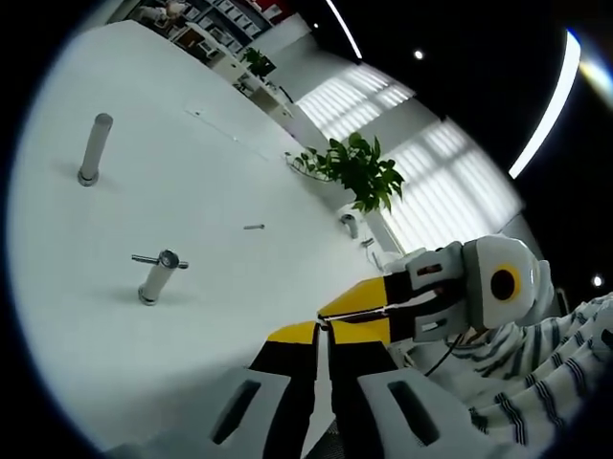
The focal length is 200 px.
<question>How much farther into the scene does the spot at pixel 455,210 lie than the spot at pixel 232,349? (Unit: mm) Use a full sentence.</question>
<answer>In this image, the spot at pixel 455,210 is behind the spot at pixel 232,349 by roughly 1927 millimeters.</answer>
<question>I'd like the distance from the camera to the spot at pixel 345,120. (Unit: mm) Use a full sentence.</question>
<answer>The camera is separated from the spot at pixel 345,120 by 3040 millimeters.</answer>
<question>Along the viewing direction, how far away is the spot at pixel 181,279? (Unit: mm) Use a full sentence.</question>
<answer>The distance from the camera to the spot at pixel 181,279 is 151 millimeters.</answer>
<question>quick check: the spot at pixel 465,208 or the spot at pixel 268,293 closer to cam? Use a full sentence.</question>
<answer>In the depth comparison of the spot at pixel 465,208 and the spot at pixel 268,293, the closer one is the spot at pixel 268,293.</answer>
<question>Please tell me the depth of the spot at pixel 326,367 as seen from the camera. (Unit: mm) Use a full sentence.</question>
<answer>The spot at pixel 326,367 lies at roughly 244 millimeters from the camera.</answer>
